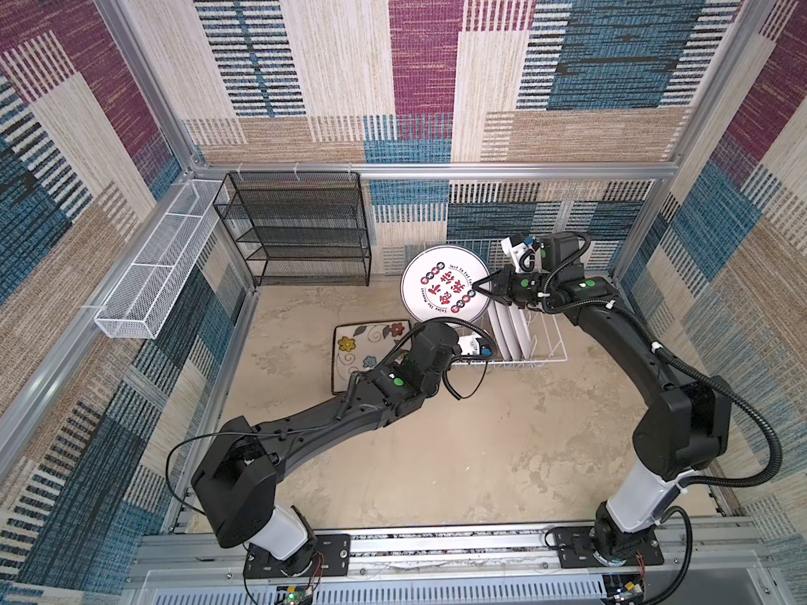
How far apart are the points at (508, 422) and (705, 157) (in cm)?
76.9
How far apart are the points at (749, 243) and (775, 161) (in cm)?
15.3
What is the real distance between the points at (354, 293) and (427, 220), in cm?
32.0
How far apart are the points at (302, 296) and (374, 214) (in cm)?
34.7
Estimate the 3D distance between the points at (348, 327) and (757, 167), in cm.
96.3
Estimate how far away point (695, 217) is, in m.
0.908
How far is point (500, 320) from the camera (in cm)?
89.7
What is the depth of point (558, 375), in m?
0.996
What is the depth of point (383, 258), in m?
1.212
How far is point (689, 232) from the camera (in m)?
0.932
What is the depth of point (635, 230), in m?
1.106
